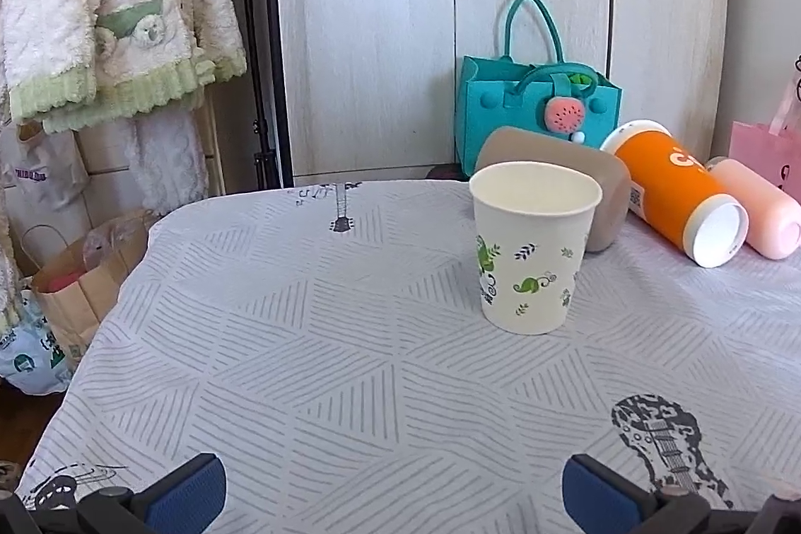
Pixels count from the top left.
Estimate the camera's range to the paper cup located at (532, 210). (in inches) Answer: Estimated at 9.8 inches.
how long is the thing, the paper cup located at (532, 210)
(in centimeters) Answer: Maybe 9.6 centimeters.
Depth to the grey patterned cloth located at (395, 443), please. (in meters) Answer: 0.223 meters or so.
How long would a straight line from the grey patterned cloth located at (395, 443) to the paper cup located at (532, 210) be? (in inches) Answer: About 5.1 inches apart.
